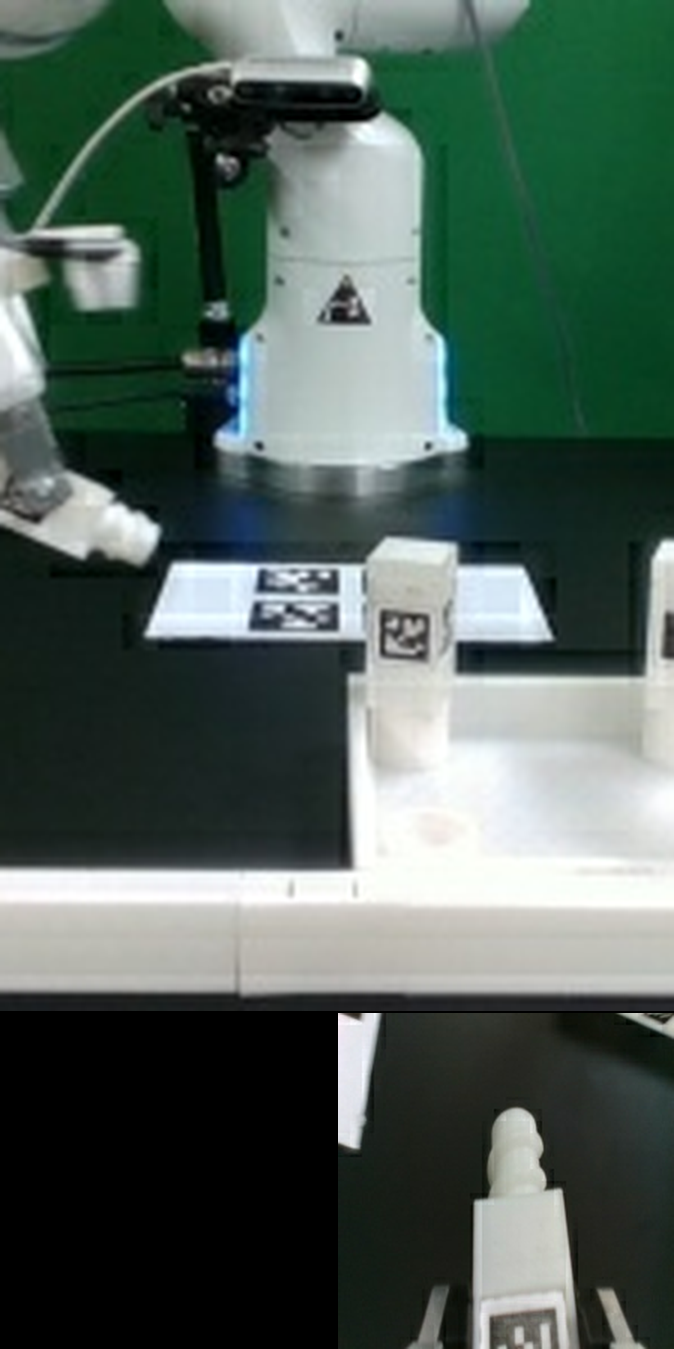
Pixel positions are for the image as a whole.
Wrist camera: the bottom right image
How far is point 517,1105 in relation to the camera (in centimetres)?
19.1

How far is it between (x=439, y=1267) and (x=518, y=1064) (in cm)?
11.0

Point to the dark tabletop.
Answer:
(608, 1148)

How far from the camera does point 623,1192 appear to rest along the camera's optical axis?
200 mm

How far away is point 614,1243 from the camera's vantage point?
0.199 metres

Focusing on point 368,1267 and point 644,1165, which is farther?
point 644,1165

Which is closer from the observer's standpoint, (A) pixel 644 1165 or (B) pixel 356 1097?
(B) pixel 356 1097

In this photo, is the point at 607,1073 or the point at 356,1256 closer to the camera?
the point at 356,1256

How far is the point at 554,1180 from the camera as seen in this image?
193 mm

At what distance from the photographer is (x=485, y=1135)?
188mm

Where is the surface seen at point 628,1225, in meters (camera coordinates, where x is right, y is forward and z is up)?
(0.101, 0.201, -0.022)

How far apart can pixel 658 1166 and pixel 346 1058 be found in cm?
25.5

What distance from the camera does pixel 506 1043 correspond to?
190mm

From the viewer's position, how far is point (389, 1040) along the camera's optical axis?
7.09 inches

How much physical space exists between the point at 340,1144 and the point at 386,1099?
38 millimetres

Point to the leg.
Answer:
(521, 1238)

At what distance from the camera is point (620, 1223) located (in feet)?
0.655

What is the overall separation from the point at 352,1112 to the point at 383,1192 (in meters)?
0.040

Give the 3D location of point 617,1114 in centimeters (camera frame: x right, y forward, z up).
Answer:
(9.2, 20.0, 3.0)
